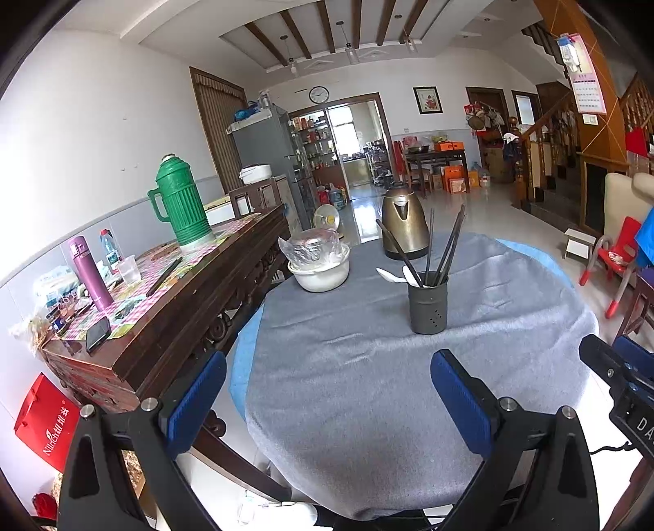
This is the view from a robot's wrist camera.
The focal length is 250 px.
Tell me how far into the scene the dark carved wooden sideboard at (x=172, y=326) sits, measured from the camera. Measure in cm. 41.0 cm, roughly.
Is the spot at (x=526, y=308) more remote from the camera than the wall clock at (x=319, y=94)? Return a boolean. false
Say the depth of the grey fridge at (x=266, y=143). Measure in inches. Around 105.9 in.
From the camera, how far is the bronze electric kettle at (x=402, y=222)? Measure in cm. That's 69.9 cm.
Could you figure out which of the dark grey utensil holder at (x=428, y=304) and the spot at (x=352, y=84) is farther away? My answer is the spot at (x=352, y=84).
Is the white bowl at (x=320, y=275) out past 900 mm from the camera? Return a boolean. false
